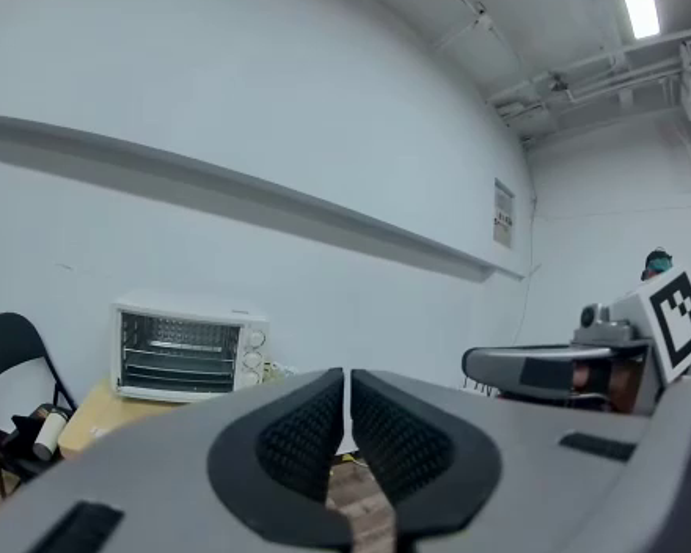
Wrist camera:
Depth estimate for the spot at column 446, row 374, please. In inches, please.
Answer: About 71.1 in.
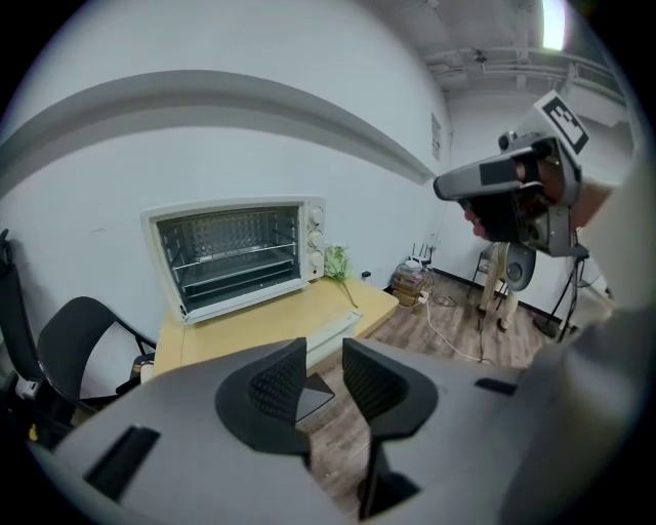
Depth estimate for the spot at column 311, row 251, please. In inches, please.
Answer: About 17.4 in.
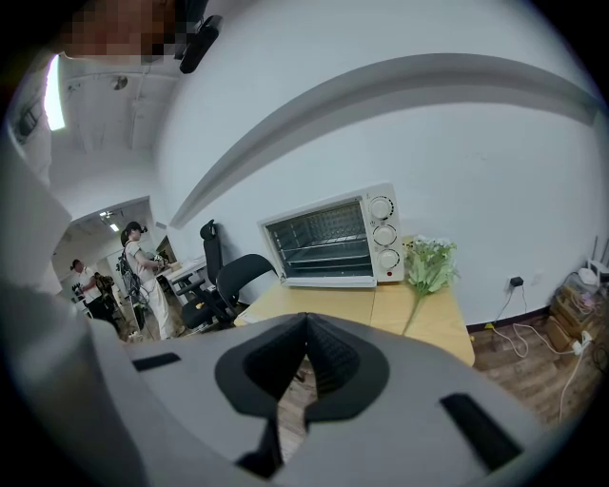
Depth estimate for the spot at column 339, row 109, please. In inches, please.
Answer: About 21.8 in.
